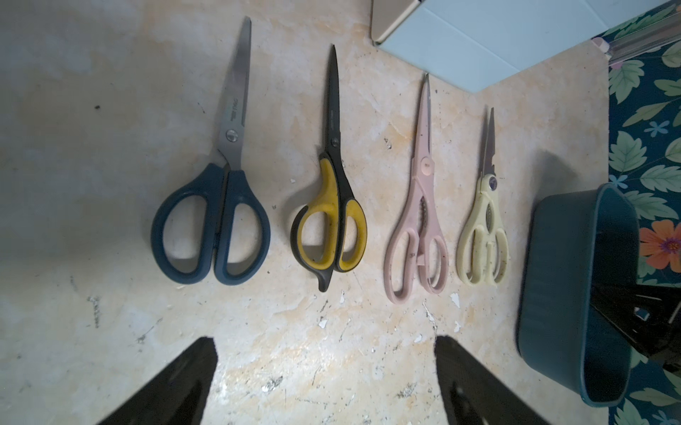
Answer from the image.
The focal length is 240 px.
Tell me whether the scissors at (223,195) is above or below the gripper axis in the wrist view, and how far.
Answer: up 29 mm
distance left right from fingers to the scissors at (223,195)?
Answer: left 69 mm
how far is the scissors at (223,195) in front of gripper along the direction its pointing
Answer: approximately 78 mm
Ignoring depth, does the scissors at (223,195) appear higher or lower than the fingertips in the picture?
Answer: higher
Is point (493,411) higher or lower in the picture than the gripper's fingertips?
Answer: lower
